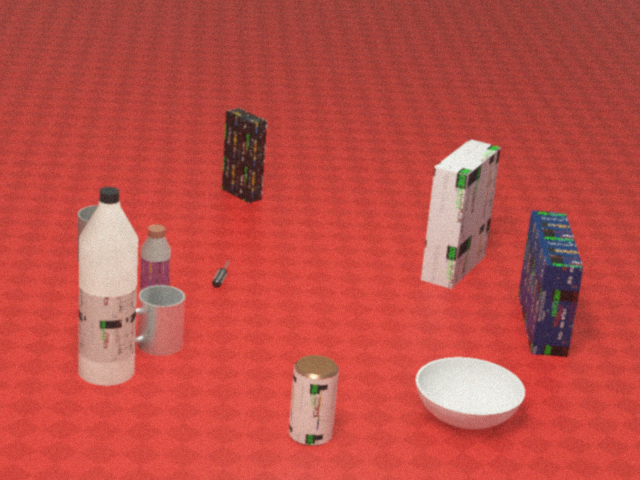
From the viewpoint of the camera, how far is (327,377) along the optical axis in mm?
2024

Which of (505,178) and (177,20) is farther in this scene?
(177,20)

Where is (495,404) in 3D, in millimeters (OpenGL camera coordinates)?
(276, -258, -2203)

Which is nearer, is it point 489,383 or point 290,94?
point 489,383

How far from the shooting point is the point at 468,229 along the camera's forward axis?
8.443 feet

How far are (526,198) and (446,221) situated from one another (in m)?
0.514

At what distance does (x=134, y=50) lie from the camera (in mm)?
3700

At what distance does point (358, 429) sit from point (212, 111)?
1378 millimetres

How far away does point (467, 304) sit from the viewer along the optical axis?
8.294 feet

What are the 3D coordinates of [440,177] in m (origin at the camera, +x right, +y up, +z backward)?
(0.215, 0.112, -2.508)

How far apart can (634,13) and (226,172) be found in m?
2.047

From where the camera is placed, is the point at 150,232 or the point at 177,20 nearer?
the point at 150,232

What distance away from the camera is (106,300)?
2117 mm

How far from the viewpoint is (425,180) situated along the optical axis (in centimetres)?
304.5

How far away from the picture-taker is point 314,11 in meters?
4.174

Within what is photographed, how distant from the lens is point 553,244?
2.382 metres

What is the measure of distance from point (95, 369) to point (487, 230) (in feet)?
2.856
